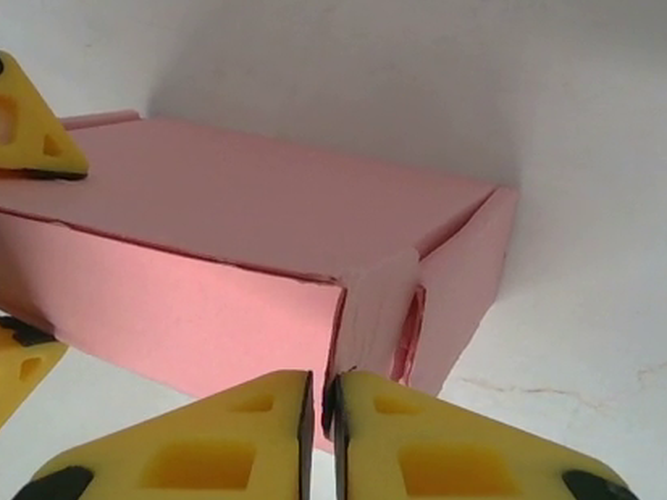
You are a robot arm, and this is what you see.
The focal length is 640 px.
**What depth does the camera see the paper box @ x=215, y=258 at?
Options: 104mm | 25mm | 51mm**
104mm

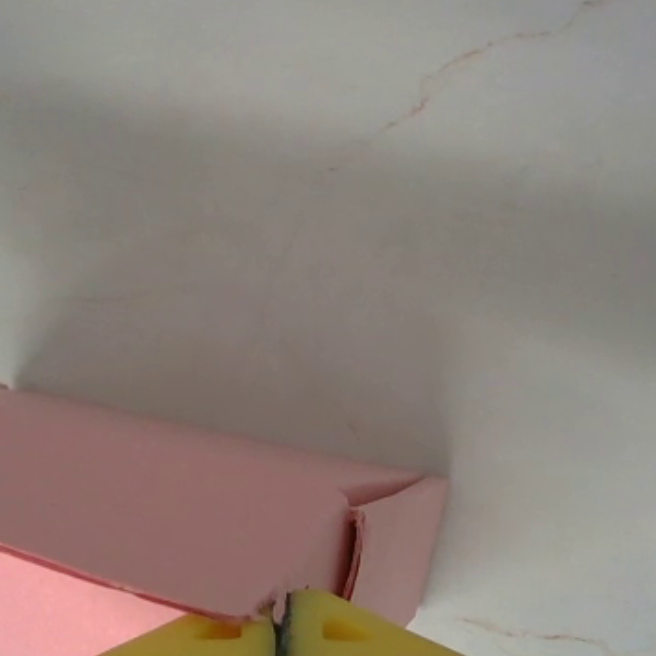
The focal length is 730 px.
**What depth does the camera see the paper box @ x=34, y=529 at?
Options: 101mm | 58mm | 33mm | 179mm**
101mm

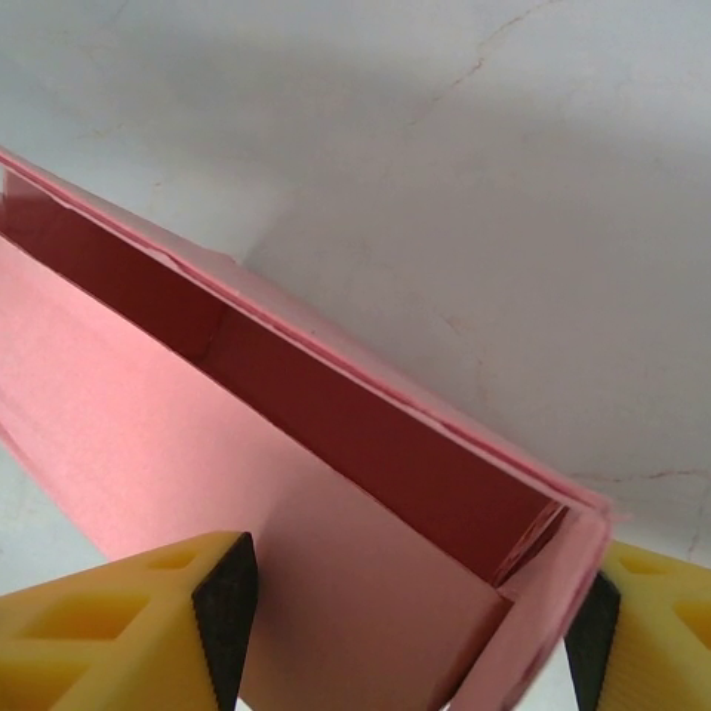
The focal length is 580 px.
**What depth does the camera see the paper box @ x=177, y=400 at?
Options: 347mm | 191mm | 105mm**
105mm

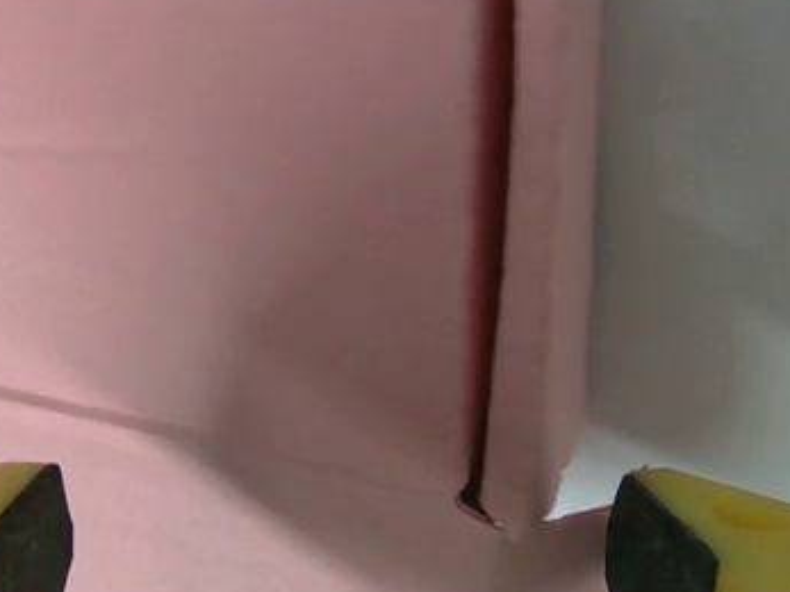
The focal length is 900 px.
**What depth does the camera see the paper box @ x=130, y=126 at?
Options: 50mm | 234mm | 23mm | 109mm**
109mm

